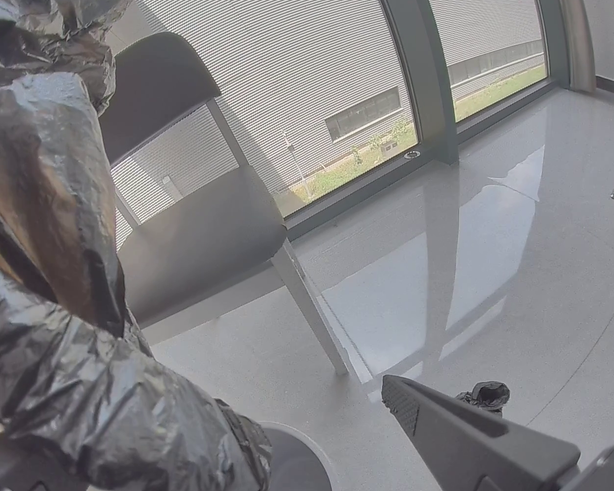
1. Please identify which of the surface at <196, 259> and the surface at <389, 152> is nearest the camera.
the surface at <196, 259>
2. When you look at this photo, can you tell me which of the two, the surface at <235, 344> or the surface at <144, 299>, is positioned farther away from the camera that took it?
the surface at <235, 344>
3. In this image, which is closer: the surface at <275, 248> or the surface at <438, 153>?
the surface at <275, 248>
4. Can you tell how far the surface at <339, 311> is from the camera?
71.3 centimeters
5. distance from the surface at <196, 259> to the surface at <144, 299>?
9.3 centimeters
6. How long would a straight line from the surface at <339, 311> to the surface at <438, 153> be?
82.8 centimeters
